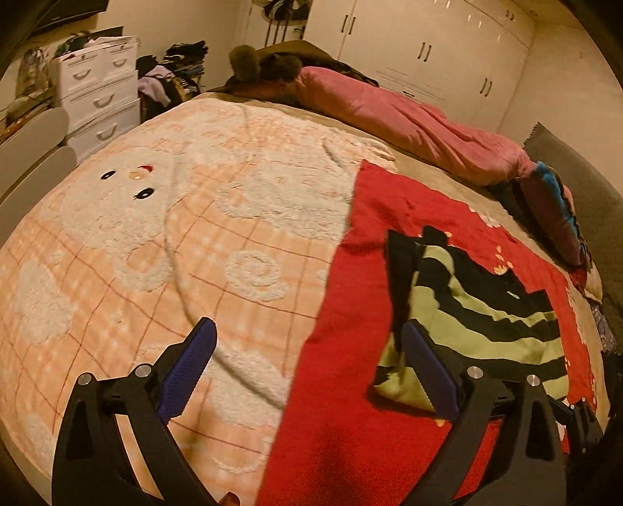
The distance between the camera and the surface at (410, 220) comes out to 36.7cm.
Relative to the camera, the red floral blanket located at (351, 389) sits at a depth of 18.1cm.
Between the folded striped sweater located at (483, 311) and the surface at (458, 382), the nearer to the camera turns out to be the surface at (458, 382).
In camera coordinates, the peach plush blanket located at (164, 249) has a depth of 24.0cm.
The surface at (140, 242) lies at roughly 23.6cm from the camera.
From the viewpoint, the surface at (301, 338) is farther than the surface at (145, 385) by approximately 16.2cm.
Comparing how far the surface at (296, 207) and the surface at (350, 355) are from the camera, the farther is the surface at (296, 207).
